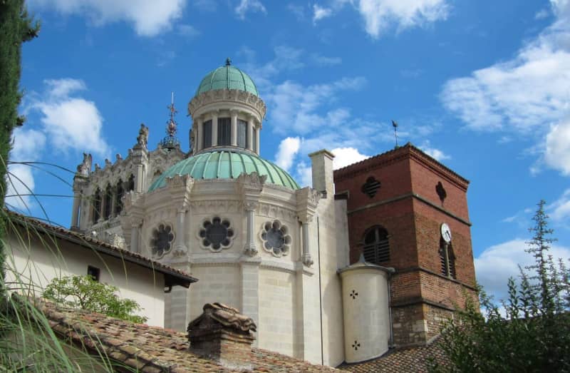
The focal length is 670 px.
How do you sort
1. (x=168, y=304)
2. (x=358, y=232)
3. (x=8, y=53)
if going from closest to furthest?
(x=8, y=53)
(x=168, y=304)
(x=358, y=232)

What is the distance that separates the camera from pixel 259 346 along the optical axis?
29.0m

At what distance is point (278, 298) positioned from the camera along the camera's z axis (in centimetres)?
3048

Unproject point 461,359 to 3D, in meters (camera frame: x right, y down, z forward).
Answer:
(3.77, 3.70, 14.38)

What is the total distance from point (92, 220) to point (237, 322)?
6179 cm

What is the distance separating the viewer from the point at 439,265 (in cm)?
3462

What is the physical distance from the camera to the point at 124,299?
66.9 feet

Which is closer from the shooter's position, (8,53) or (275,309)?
(8,53)

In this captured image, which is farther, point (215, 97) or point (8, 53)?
point (215, 97)

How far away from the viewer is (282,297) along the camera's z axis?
30594mm

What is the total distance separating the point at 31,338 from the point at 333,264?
29872 mm

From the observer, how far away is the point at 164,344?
565 inches

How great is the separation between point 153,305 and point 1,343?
61.7 ft

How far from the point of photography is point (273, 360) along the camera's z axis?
55.3 ft

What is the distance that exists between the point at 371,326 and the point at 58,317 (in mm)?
22753

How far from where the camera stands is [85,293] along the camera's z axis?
1900 centimetres

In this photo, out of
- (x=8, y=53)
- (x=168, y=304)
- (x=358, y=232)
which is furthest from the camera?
(x=358, y=232)

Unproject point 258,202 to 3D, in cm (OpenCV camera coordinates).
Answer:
(-125, 76, 3138)

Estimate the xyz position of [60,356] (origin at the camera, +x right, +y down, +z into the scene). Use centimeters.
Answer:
(-129, 98, 385)

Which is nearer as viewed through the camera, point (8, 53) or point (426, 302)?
point (8, 53)

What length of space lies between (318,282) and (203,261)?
5.71m

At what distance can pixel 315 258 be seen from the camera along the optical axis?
1284 inches

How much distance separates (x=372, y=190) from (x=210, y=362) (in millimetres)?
23658
